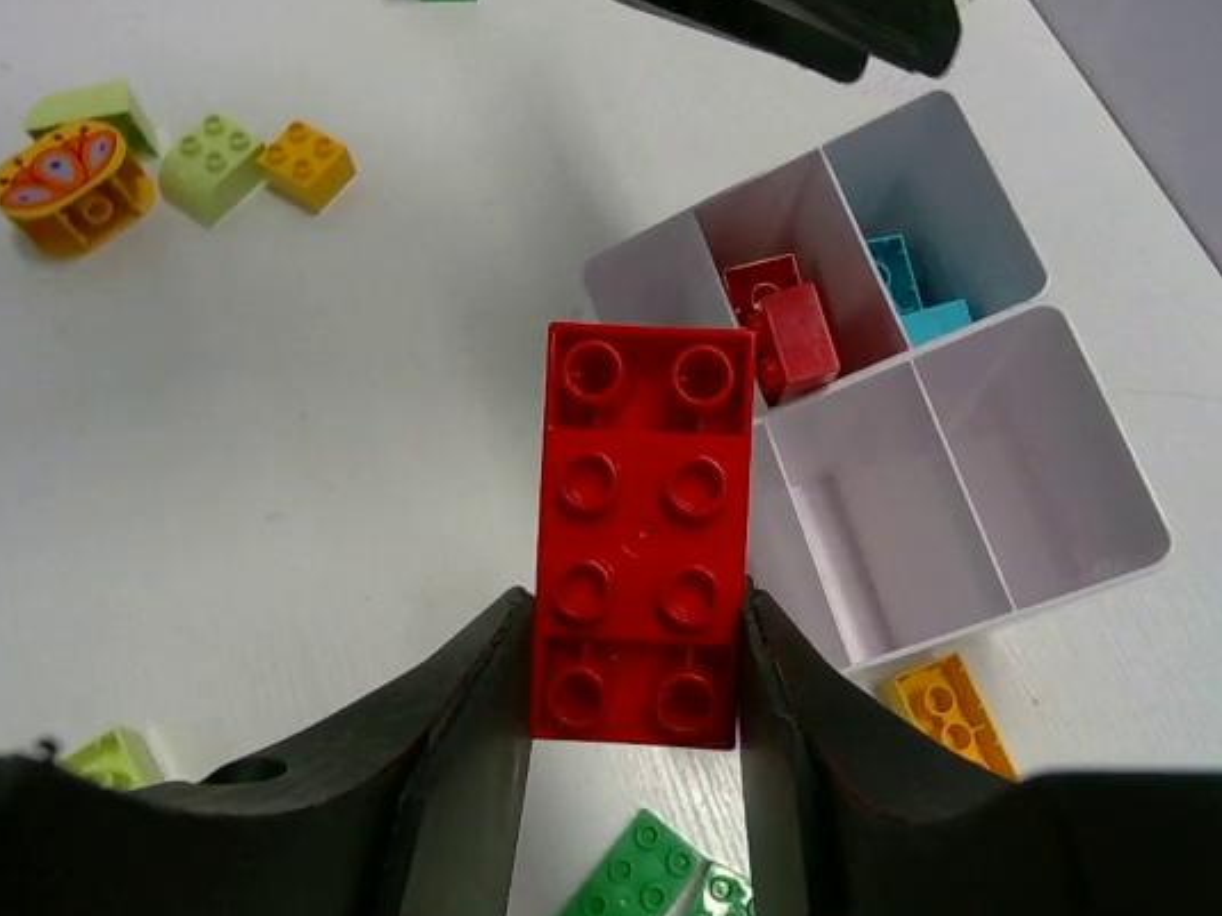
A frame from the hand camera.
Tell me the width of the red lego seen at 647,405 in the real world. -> 30 millimetres.
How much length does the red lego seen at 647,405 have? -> 61 millimetres.
